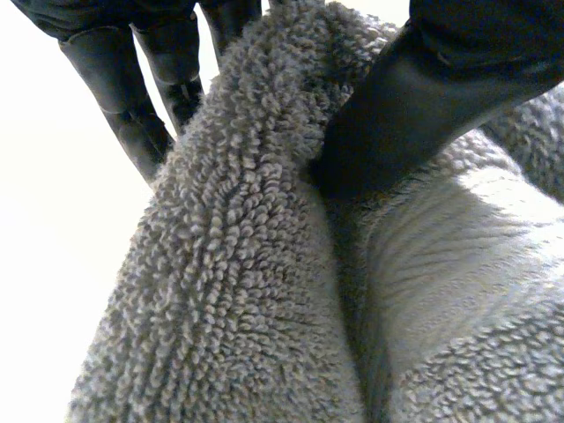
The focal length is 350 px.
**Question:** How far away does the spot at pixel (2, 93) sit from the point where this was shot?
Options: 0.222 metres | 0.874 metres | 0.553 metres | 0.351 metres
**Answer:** 0.553 metres

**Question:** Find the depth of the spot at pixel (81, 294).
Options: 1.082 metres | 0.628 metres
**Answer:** 0.628 metres

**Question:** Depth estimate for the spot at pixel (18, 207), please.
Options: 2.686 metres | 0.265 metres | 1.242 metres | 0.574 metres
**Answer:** 0.574 metres

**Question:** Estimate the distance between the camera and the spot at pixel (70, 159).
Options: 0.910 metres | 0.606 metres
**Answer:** 0.606 metres

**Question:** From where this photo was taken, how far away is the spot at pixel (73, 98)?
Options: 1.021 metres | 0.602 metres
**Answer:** 0.602 metres

